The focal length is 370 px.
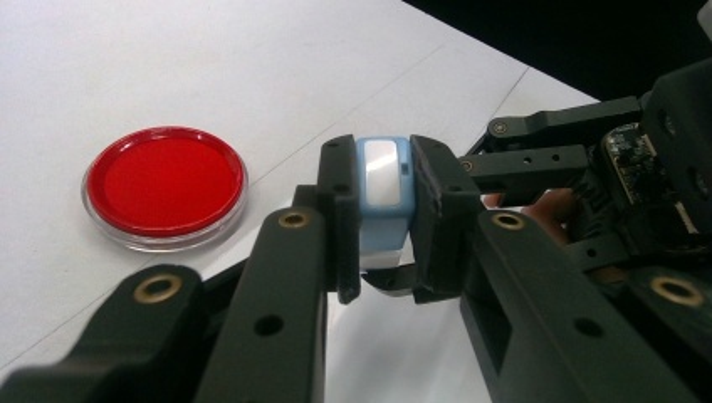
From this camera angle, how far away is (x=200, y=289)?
0.063 m

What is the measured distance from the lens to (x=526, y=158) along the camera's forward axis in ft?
0.463

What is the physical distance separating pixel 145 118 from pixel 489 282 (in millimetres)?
237

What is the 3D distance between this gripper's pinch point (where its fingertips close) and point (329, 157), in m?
0.015

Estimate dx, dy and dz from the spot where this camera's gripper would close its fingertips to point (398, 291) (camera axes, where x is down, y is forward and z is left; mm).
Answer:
(38, 29, -11)

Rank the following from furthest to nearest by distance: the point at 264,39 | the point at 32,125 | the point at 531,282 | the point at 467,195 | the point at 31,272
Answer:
the point at 264,39 → the point at 32,125 → the point at 31,272 → the point at 467,195 → the point at 531,282

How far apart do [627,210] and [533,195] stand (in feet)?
0.131

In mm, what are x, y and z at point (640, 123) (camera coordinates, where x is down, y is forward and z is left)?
(-28, 127, -100)

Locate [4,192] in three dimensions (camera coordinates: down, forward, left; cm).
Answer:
(-0.5, 18.1, 17.6)

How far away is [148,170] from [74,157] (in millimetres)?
48

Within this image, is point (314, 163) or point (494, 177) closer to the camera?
point (494, 177)

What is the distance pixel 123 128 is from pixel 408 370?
217 mm

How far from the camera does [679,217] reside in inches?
4.49

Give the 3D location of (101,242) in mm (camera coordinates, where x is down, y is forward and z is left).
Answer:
(20, 177, 125)

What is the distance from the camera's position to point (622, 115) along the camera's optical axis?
0.437 ft

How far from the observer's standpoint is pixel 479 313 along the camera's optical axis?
0.267 ft

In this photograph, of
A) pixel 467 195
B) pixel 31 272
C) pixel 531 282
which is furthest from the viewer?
pixel 31 272

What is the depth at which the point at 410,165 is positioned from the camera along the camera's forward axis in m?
0.105

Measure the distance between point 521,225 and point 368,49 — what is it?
0.326 m

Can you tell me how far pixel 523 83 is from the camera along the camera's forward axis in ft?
1.319

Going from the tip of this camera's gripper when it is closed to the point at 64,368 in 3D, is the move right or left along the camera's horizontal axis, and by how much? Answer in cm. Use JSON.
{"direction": "left", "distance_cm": 3.9}

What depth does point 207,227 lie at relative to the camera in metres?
0.183

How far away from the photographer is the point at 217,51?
0.297 metres

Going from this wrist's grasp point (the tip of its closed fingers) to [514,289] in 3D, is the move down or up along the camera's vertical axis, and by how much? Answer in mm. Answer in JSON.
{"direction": "down", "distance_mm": 20}

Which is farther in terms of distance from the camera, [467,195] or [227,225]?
[227,225]

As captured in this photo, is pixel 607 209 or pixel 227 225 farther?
pixel 227 225

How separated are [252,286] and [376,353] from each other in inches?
5.26
